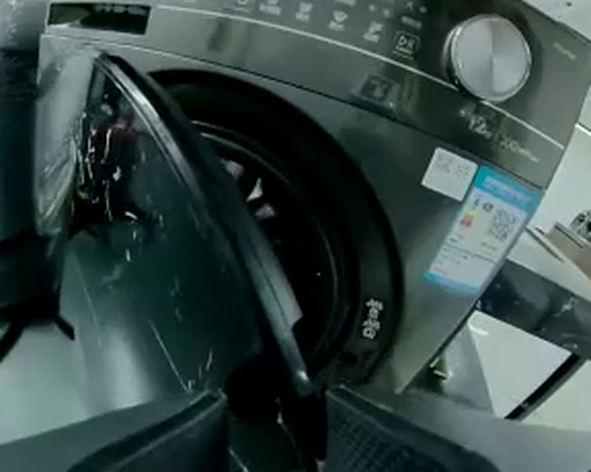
Operator: washer visible?
Robot: Yes.
Operator: Where along the depth axis is the blue-and-white label, counting from the camera, in centimetres?
Robot: That's 25.4 cm.
Operator: Point to a round bright knob.
Robot: [491, 56]
